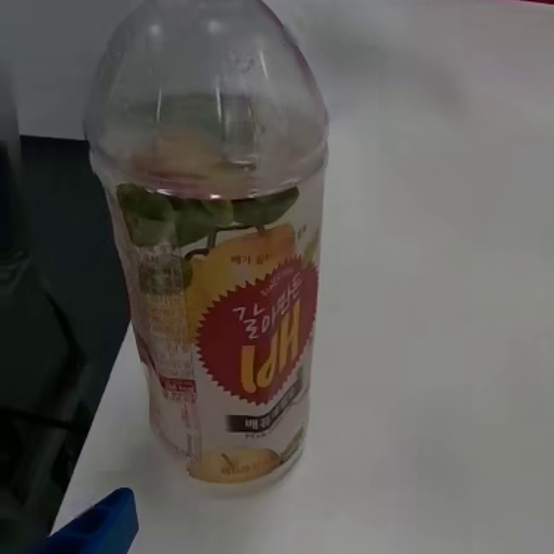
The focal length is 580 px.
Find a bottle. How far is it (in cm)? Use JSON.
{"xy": [210, 149], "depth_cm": 14.4}
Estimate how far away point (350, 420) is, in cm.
27.6
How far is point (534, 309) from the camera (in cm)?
35.9
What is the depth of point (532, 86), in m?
0.644
